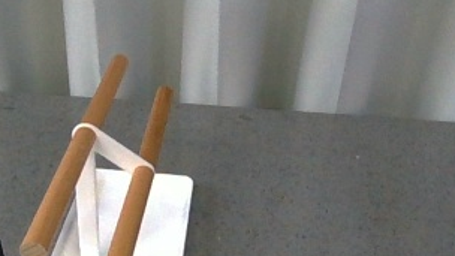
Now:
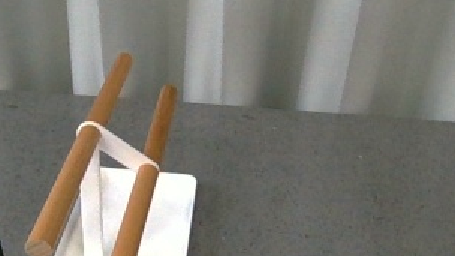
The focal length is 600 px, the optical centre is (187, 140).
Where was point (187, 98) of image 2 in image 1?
[184, 99]
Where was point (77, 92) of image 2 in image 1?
[73, 93]
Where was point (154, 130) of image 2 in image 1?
[150, 132]
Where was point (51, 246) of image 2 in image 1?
[46, 248]
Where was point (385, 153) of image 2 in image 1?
[382, 153]
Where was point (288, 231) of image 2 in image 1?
[284, 232]
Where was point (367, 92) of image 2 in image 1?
[364, 92]
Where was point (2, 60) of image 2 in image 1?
out of view
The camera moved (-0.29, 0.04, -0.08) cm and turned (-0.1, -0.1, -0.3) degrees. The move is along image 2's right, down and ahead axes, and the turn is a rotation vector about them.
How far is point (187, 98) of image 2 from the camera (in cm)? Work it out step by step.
Match in image 1: (184, 99)
Lens distortion: small
With the camera's turn undone = (184, 99) rotated by (0.1, 0.1, 0.3) degrees = (185, 98)
Shift in x = 185 − 187 = -2 px, too small to triangulate
Estimated depth ≈ 74.6 cm
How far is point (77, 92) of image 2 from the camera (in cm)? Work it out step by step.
Match in image 1: (73, 93)
Lens distortion: small
With the camera's turn undone = (73, 93) rotated by (0.1, 0.1, 0.3) degrees = (74, 91)
Shift in x = 74 − 77 = -3 px, too small to triangulate
Estimated depth ≈ 74.8 cm
